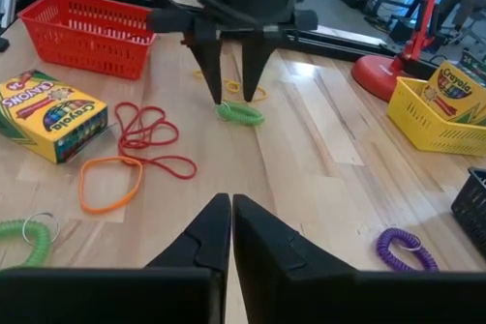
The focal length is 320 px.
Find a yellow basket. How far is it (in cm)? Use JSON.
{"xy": [435, 134], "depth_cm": 40.8}
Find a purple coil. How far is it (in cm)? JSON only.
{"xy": [394, 233], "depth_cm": 29.6}
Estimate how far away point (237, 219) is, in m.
0.09
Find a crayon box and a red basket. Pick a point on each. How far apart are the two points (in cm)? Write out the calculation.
Crayon box: at (44, 114), depth ≈ 28.2 cm
Red basket: at (90, 35), depth ≈ 36.0 cm
Gap in the image plane ≈ 10.1 cm
Depth gap = 36.0 - 28.2 = 7.8 cm
Distance = √(gap in the image plane² + depth gap²) = √(10.1² + 7.8²) = 12.8 cm
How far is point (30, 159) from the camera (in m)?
0.28
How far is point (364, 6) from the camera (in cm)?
366.1
